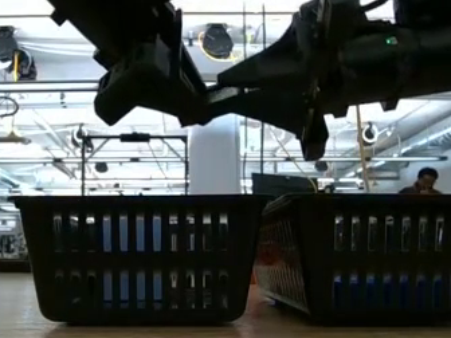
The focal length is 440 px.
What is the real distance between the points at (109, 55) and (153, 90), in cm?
8.0
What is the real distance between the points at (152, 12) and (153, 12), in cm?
0.1
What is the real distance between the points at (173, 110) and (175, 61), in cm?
7.6
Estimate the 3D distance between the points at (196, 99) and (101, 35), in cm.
8.9
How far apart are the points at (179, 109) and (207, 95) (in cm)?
5.0
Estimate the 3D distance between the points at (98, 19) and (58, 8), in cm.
3.0
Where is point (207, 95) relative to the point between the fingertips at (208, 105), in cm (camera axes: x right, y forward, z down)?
0.0, 1.0, -1.1
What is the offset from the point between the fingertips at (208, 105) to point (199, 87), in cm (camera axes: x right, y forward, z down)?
-0.8, 0.4, -1.7
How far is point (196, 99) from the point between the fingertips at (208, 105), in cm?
3.5
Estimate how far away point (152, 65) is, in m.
0.268
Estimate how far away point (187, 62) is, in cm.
38.2
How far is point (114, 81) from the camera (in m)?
0.278
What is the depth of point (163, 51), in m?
0.282
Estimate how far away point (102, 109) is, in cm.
28.9
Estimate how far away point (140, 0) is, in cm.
30.2
